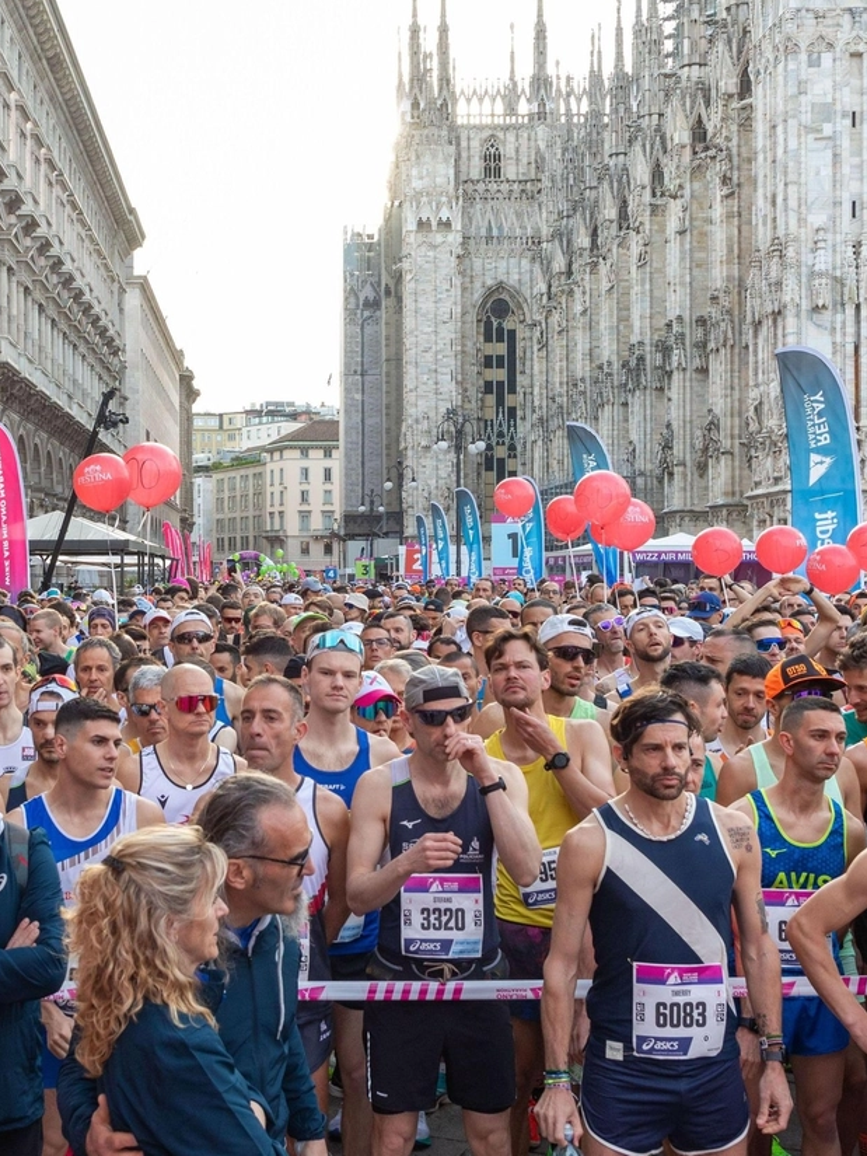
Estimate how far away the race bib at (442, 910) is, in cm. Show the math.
Edge pixels: (398, 922), (485, 922)
Actual size ~ 28.9 cm
Size in pixels = 485 - 398 = 87 px
Focal length ~ 1620 px
Depth = focal length * actual size / size in pixels = 1620 * 28.9 / 87 = 538.1 cm
